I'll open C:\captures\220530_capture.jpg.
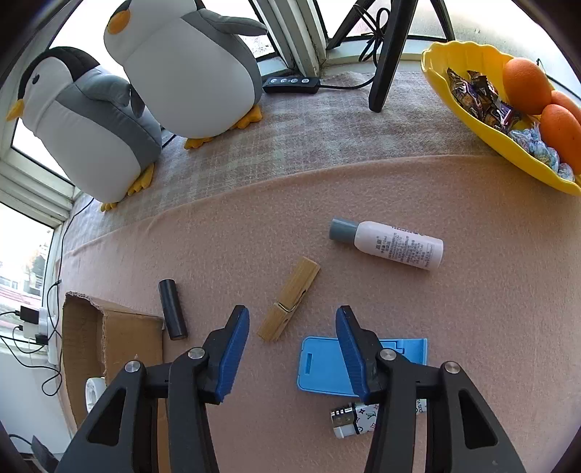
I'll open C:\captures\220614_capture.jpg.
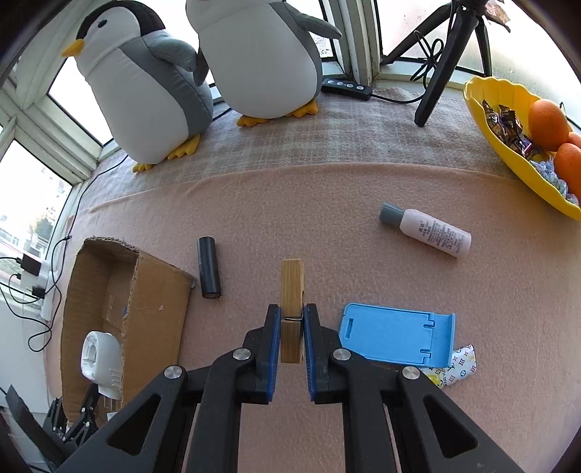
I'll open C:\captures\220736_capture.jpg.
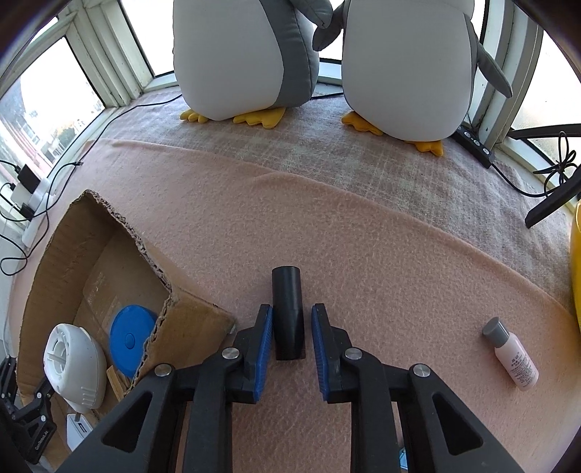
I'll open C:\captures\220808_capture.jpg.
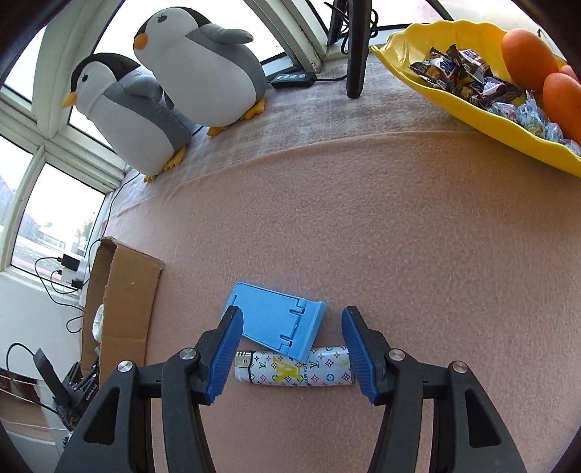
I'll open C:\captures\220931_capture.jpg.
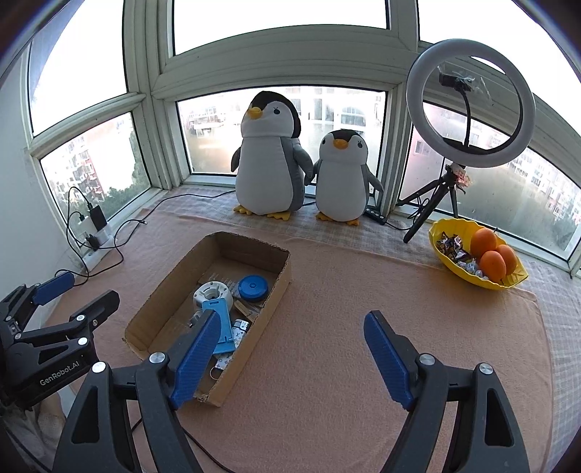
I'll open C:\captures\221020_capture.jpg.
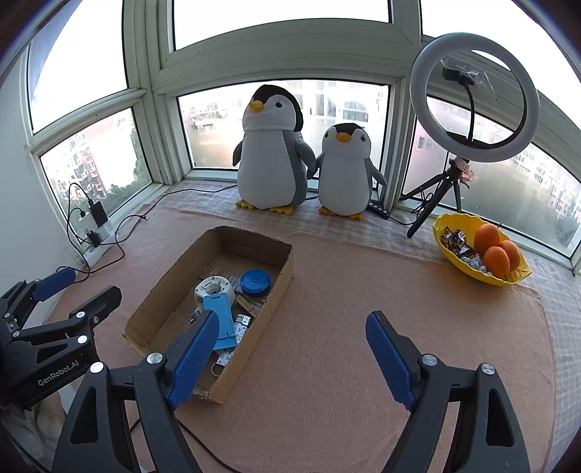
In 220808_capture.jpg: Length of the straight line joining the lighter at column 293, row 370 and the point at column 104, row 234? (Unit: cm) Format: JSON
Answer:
{"estimate_cm": 71.4}
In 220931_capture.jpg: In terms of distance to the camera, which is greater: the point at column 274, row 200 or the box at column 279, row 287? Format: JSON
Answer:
{"estimate": "point at column 274, row 200"}
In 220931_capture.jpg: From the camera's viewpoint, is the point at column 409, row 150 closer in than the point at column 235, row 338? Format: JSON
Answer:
{"estimate": false}
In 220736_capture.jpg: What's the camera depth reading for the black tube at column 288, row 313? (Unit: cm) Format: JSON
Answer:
{"estimate_cm": 11.6}
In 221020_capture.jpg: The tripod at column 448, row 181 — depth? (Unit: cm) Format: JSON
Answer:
{"estimate_cm": 37.6}
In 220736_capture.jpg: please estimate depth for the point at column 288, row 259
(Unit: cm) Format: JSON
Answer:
{"estimate_cm": 14.3}
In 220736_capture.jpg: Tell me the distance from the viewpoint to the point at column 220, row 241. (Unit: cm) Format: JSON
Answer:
{"estimate_cm": 15.5}
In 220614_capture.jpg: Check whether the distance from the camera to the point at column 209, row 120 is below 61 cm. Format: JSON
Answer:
{"estimate": true}
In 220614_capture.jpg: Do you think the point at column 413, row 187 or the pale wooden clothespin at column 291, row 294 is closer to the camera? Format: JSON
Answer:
{"estimate": "pale wooden clothespin at column 291, row 294"}
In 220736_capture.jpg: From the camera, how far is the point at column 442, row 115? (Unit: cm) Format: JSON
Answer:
{"estimate_cm": 13.1}
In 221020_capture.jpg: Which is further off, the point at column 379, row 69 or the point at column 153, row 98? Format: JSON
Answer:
{"estimate": "point at column 153, row 98"}
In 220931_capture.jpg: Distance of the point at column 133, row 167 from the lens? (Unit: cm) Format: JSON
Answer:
{"estimate_cm": 59.2}
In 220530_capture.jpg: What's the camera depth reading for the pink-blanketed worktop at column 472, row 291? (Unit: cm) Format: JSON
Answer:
{"estimate_cm": 11.1}
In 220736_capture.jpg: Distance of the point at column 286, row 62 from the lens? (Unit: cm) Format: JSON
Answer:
{"estimate_cm": 15.2}
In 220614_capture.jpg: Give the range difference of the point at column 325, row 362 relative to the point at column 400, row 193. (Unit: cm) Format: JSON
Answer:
{"estimate_cm": -9.0}
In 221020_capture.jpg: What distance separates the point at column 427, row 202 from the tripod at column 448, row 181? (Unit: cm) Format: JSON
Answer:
{"estimate_cm": 7.8}
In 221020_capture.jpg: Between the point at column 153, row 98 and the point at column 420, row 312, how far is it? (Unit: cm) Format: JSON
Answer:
{"estimate_cm": 90.6}
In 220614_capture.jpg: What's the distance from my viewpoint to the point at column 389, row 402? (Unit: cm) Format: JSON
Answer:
{"estimate_cm": 6.3}
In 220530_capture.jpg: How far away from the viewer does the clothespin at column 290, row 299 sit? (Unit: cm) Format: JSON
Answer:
{"estimate_cm": 13.7}
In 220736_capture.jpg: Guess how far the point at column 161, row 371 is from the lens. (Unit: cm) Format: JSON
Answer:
{"estimate_cm": 6.4}
